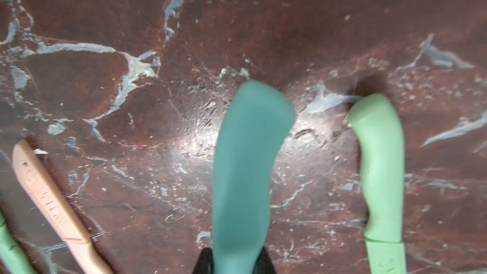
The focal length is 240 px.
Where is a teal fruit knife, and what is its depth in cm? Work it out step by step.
Location: (236, 249)
Edge pixels: (213, 206), (269, 217)
Span in the image = sqrt((269 - 213)^2 + (217 - 206)^2) = 57 px
Actual span: about 1.8 cm
Depth = focal length * actual span / span in the image = 240 * 1.8 / 57 = 7.6 cm
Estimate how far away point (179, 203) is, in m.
0.16
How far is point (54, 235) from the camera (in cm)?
20.4
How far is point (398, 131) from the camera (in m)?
0.10
